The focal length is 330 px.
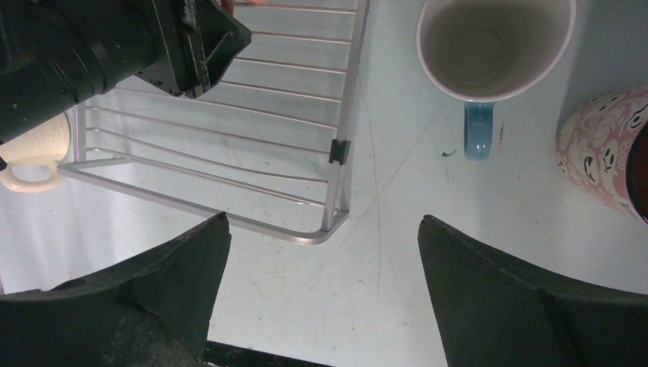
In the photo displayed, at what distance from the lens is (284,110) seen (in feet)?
1.14

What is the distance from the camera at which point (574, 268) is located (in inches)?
11.37

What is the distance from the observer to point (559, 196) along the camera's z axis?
0.923 feet

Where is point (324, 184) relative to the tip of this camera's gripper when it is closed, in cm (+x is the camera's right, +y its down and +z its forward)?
(-0.1, -1.6, 20.0)

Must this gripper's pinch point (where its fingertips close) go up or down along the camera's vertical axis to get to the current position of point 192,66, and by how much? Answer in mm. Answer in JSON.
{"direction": "up", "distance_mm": 96}

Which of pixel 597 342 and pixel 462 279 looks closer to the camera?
pixel 597 342

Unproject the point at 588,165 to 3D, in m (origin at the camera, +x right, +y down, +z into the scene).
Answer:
(0.168, -0.012, 0.210)

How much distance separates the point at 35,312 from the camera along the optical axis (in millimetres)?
50

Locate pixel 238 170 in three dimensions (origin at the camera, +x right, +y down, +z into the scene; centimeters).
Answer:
(-10.2, -1.5, 38.0)

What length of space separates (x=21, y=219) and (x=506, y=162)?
70.1cm

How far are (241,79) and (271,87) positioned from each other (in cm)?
3.8

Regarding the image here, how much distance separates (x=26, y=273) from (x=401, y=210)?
637 mm

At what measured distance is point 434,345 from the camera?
1.133ft

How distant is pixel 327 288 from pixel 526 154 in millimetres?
241

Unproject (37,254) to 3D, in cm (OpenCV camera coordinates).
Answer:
(-47.4, 11.7, 53.4)

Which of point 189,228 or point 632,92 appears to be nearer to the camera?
point 632,92

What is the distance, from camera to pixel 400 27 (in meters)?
0.29

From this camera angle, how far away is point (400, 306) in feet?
1.14

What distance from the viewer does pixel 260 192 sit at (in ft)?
1.23

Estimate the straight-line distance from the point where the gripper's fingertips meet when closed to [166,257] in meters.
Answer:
0.07

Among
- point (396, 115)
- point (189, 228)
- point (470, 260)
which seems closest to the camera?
point (470, 260)

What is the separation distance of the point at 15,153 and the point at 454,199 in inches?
20.22

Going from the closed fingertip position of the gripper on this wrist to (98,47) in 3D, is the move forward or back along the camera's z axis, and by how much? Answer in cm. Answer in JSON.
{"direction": "forward", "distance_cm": 2.4}

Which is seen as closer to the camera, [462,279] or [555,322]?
[555,322]

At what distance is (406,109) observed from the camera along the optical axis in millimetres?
307

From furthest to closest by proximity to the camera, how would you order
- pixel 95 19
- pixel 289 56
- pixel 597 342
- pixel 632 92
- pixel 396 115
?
pixel 289 56, pixel 396 115, pixel 632 92, pixel 95 19, pixel 597 342
